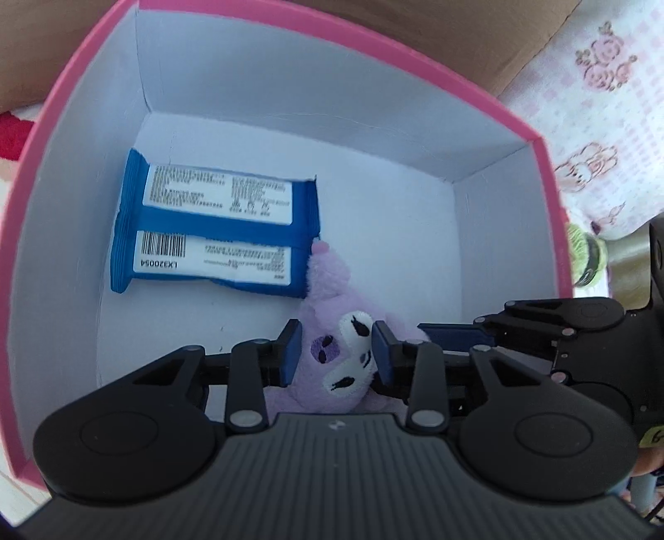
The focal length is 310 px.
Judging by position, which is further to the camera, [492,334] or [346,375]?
[492,334]

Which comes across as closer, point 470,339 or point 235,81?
point 235,81

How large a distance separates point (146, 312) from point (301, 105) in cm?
16.0

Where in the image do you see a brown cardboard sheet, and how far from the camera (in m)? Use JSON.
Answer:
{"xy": [477, 37], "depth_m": 0.162}

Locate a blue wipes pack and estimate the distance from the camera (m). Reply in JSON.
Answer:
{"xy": [216, 232], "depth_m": 0.162}

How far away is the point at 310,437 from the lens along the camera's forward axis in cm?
5.4

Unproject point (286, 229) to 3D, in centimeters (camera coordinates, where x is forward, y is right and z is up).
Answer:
(18.4, -2.9, 1.6)

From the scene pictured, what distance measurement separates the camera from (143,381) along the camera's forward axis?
0.235ft

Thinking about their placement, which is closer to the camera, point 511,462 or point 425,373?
point 511,462

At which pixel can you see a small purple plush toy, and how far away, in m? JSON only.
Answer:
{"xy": [336, 353], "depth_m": 0.151}

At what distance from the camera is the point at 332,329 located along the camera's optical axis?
153 millimetres

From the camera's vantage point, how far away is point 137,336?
148 millimetres

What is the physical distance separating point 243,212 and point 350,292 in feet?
0.251

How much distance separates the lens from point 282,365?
0.100 meters

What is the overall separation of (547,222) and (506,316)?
0.077m

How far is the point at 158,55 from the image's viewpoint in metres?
0.125

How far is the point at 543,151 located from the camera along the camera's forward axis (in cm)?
18.9

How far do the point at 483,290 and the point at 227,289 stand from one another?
199 mm

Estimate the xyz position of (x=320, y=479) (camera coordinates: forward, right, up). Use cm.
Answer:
(4.4, -0.2, -3.9)

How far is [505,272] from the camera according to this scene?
221 millimetres
